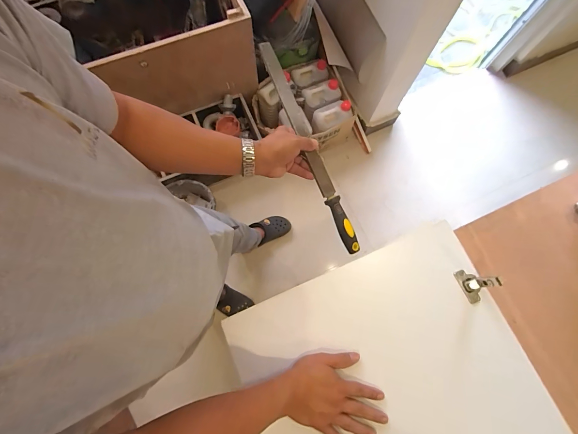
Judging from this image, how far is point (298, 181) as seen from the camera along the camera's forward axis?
4.735 ft

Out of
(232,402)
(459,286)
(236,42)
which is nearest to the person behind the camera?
(232,402)

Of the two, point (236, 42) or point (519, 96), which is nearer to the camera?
point (236, 42)

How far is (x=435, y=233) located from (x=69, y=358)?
569 mm

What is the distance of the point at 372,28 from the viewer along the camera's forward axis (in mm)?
1124

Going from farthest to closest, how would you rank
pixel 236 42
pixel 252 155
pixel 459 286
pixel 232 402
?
pixel 236 42, pixel 459 286, pixel 252 155, pixel 232 402

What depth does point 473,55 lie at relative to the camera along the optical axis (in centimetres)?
170.3

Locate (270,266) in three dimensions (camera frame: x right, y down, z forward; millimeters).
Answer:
(-85, 224, 1287)

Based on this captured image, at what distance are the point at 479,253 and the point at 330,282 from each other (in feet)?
1.002

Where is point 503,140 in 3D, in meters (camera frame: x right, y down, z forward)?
(1.209, -0.429, 1.592)

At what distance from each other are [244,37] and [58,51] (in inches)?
37.60

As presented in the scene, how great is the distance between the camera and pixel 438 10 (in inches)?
43.46

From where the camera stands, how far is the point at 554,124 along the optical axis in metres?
1.575

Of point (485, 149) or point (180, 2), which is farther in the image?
point (485, 149)

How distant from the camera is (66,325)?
0.667 feet

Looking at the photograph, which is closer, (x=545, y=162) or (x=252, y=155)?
(x=252, y=155)

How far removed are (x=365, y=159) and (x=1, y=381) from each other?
147.9 centimetres

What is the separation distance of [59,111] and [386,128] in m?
1.504

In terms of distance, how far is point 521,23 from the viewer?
139.0 cm

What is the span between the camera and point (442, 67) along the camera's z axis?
5.575 ft

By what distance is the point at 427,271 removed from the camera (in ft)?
1.780

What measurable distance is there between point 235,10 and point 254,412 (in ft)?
3.793

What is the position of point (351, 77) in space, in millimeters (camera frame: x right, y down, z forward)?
(297, -665, 1349)
